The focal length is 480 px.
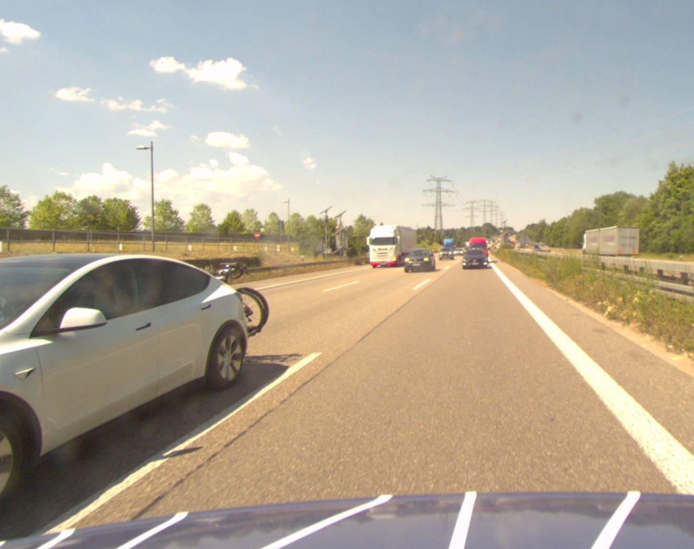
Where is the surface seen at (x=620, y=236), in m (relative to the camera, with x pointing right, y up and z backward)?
(30.03, 4.10, -47.08)

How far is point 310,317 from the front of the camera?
13080mm

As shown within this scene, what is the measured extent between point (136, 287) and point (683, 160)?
243 feet

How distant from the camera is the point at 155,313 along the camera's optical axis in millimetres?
5209

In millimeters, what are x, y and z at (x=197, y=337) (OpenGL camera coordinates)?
(-1447, -651, -5681)

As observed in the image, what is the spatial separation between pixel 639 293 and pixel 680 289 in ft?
5.13

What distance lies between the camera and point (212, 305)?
630 centimetres

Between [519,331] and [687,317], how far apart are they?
10.1 feet

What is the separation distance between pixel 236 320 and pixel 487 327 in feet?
16.9

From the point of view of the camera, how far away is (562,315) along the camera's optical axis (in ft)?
35.2

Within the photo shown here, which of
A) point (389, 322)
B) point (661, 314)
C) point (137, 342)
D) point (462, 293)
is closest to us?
point (137, 342)

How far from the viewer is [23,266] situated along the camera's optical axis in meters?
21.6

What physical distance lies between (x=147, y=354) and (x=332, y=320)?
7.52 meters

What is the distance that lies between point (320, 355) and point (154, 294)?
3437mm

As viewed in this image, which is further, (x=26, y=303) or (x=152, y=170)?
(x=152, y=170)

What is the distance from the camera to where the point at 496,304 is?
523 inches

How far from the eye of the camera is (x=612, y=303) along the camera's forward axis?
9488 millimetres

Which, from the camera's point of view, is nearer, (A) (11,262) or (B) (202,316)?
(B) (202,316)

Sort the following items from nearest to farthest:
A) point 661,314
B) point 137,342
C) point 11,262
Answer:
point 137,342, point 661,314, point 11,262

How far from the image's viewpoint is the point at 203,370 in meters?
5.73

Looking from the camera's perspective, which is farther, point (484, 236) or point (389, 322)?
point (484, 236)

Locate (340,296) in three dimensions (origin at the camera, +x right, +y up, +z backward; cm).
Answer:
(1, -80, -1857)

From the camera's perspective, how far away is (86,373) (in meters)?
4.28
